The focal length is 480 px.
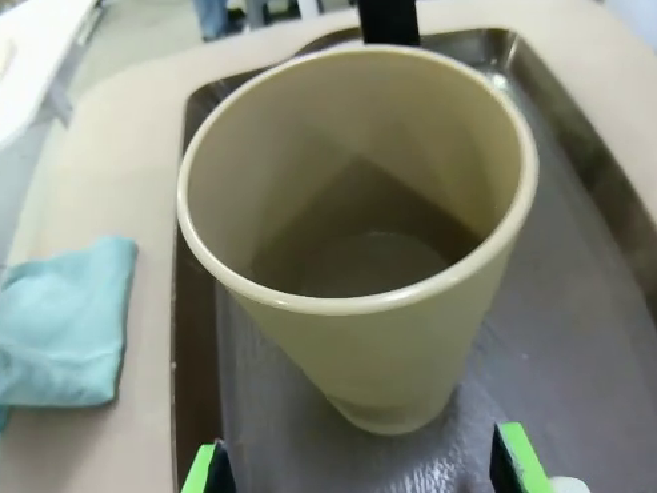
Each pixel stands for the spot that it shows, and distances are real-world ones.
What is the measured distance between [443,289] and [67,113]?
84.1 cm

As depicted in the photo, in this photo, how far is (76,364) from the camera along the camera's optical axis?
271 millimetres

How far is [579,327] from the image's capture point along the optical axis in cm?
23.7

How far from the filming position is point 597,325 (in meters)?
0.235

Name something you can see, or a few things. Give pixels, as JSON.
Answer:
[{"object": "brown tumbler", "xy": [353, 245]}]

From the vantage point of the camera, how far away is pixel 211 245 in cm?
12.2

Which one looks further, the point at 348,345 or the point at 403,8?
the point at 403,8

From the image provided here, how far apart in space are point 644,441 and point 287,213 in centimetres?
20.7

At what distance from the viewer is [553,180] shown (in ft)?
0.980

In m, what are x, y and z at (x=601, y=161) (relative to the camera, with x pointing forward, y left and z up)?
(0.279, -0.178, 0.058)

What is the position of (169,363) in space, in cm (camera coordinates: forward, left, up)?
(23.9, 8.3, -6.0)

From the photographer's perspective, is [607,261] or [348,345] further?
[607,261]

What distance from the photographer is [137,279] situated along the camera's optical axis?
301 mm

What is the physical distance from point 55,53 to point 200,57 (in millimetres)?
309

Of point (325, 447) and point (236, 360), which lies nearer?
point (325, 447)

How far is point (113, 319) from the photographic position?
11.15 inches

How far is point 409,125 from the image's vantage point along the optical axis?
0.148 metres

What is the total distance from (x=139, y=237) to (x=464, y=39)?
0.998 ft
